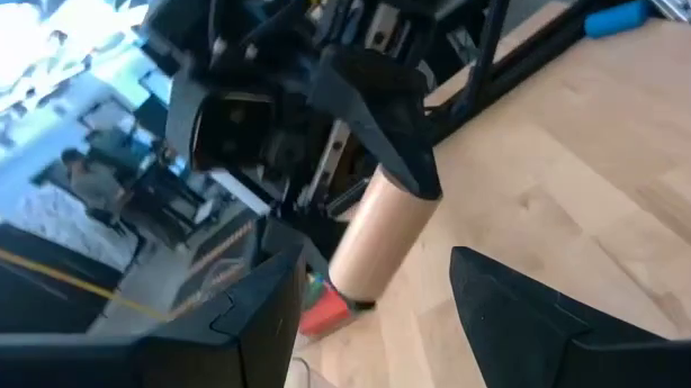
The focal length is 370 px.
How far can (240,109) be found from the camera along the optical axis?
198 mm

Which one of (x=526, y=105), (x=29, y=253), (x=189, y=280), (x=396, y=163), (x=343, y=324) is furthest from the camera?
(x=29, y=253)

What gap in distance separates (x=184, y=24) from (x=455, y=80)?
0.574 m

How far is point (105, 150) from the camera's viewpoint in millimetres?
3993

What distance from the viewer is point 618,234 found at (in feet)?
0.999

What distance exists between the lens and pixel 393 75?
0.571ft

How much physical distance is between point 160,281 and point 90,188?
1.277 meters

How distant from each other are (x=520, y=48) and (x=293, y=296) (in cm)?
62.6

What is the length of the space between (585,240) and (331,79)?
287 millimetres

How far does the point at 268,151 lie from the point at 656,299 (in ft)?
0.952

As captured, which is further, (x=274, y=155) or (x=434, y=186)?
(x=274, y=155)

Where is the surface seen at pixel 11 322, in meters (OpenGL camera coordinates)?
(-3.922, -1.509, -4.262)

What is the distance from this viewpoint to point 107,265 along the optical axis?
531.2cm

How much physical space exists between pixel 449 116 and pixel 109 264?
6.104m

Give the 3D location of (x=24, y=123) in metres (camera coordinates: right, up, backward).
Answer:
(-3.909, 0.862, -4.449)

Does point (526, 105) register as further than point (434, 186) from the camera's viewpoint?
Yes

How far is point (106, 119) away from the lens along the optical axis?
15.244ft

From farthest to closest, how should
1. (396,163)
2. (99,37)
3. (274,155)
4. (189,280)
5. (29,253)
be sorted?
(29,253)
(99,37)
(189,280)
(274,155)
(396,163)

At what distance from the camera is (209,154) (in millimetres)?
203

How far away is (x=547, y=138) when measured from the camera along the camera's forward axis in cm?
43.5

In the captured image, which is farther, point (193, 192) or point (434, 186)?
point (193, 192)

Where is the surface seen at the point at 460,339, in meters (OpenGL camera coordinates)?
(0.109, -0.137, -0.340)

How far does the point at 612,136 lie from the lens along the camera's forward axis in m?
0.373
